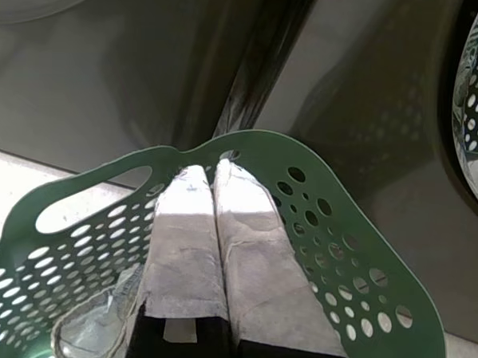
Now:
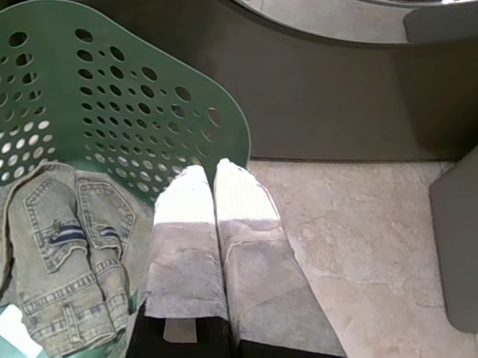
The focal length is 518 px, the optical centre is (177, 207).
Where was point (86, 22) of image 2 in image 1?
[308, 166]
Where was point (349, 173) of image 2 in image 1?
out of view
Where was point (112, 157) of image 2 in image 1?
hidden
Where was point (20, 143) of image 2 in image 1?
hidden
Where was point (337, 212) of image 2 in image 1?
out of view
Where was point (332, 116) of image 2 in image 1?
out of view
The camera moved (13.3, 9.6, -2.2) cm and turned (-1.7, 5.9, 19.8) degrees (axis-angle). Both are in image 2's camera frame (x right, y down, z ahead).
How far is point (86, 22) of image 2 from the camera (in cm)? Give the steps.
Same point in image 1: (308, 166)
Lens distortion: small
Corrected for the turn = (308, 166) rotated by (1.7, -5.9, -19.8) degrees = (230, 119)
Shift in x = 230 − 86 = 144 px
Pixels from centre = 230 − 177 = 53 px
Depth = (focal length × move right − pixels from centre × move ahead) ÷ shift = (518 × 13.3 − 53 × (-2.2)) ÷ 144 = (6889.4 − (-116.6)) ÷ 144 = 7006 ÷ 144 = 48.7 cm
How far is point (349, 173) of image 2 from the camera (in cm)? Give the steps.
Same point in image 1: out of view, so can't triangulate
Depth by eye ≈ 77.8 cm
